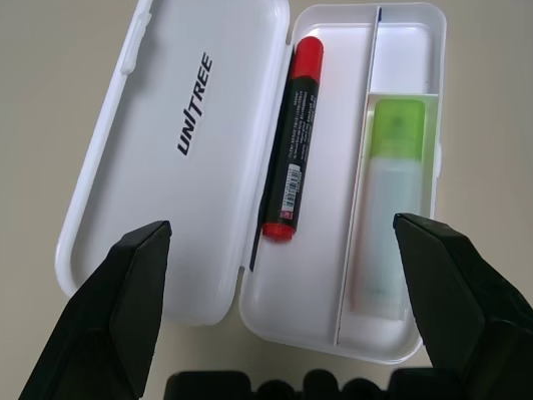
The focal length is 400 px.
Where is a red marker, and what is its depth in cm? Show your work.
Position in the image: (293, 140)
Edge pixels: (276, 136), (310, 141)
Size in the image = sqrt((310 - 276)^2 + (141 - 136)^2) = 34 px
Actual size ≈ 1.8 cm
Distance = focal length * actual size / size in the image = 400 * 1.8 / 34 = 21.2 cm
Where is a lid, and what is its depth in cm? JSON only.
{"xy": [168, 201], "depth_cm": 17.4}
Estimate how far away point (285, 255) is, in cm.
20.4
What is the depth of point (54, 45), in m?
0.30
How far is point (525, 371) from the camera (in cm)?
7.0
